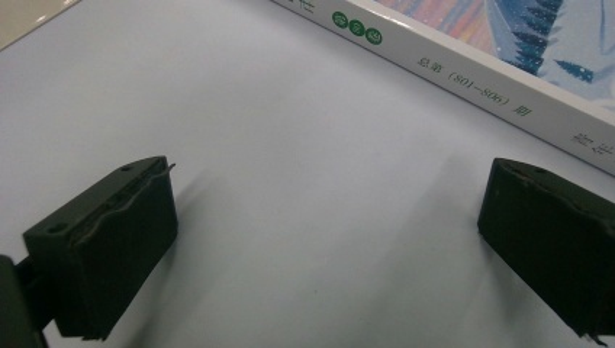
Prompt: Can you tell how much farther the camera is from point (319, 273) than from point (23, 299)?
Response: 4.1 cm.

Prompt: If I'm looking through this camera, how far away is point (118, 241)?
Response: Looks like 6.3 cm.

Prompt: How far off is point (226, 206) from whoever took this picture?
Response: The depth is 9.8 cm.

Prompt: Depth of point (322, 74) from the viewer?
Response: Looks like 11.7 cm.

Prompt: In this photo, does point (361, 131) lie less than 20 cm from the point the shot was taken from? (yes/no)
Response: yes

